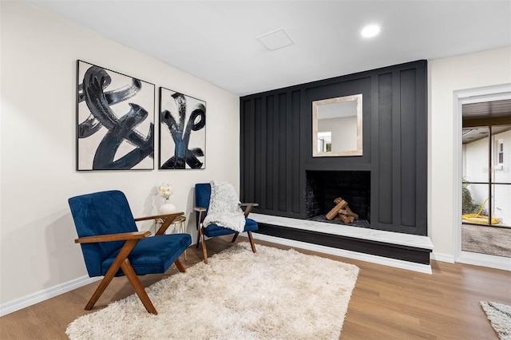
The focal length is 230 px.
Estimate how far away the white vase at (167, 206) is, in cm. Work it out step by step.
Edges: (159, 208), (175, 208)
True size: about 19.2 cm
Apparent size = 175 - 159 = 16 px
Depth = focal length * true size / apparent size = 230 * 19.2 / 16 = 276.0 cm
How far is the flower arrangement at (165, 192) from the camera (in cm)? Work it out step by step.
Edges: (165, 183), (165, 199)
True size: about 19.9 cm
Apparent size = 199 - 183 = 16 px
Depth = focal length * true size / apparent size = 230 * 19.9 / 16 = 286.1 cm
